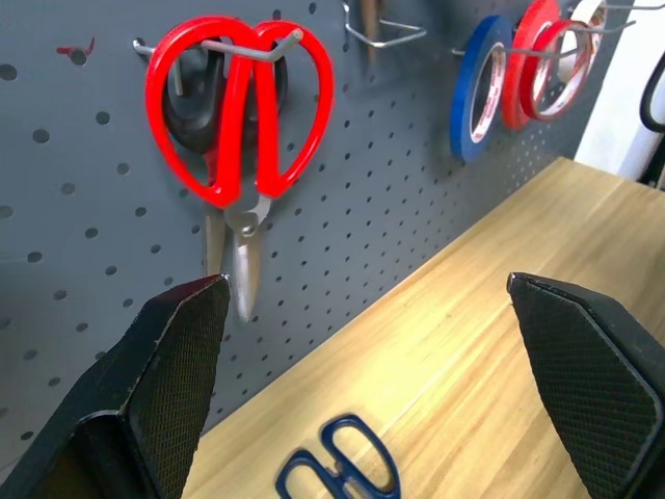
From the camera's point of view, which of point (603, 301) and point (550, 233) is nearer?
point (603, 301)

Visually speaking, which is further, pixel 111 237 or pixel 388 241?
pixel 388 241

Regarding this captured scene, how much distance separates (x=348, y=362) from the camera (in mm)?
369

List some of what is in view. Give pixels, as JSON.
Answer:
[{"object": "blue roll", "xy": [478, 89]}]

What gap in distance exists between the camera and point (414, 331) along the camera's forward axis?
391 millimetres

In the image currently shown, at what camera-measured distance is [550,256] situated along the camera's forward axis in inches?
18.19

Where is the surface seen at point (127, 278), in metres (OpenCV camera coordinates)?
(-0.110, 0.013, 0.218)

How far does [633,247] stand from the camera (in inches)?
18.59

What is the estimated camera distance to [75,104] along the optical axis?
0.17m

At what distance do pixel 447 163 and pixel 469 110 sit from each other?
0.08 m

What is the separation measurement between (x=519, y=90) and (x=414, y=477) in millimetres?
342

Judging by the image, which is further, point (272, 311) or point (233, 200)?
point (272, 311)

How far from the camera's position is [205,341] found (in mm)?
86

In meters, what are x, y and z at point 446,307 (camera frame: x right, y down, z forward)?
(0.114, 0.054, 0.411)

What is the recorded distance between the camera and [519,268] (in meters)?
0.45

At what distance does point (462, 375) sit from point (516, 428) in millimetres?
57

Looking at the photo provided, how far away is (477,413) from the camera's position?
0.33 metres

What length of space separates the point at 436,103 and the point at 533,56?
9.9 cm
